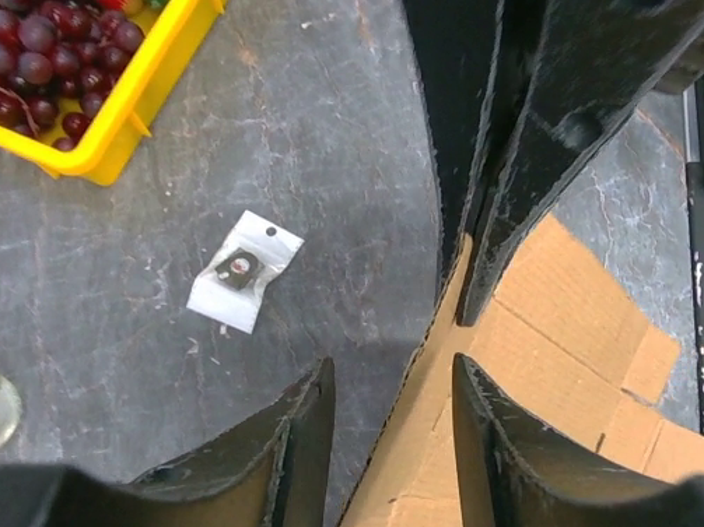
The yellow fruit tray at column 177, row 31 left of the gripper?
Yes.
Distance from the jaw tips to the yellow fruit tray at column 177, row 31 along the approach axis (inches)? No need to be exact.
13 inches.
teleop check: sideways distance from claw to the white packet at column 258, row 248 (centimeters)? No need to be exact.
Left: 10 centimeters.
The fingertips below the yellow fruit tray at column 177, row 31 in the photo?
Yes.
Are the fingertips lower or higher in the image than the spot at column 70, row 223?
Lower.
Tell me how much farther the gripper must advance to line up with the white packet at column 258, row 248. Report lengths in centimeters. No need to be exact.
21 centimeters.
